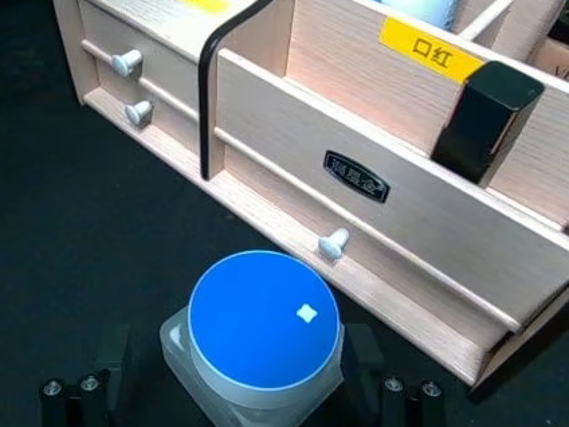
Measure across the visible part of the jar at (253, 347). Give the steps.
Real size ≈ 6.9 cm
Endpoints: (195, 401), (324, 282)
Apparent size = √((324 − 195)² + (401 − 282)²) = 176 px
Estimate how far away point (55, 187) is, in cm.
29.7
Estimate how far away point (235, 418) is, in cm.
18.7
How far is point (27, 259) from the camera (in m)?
0.27
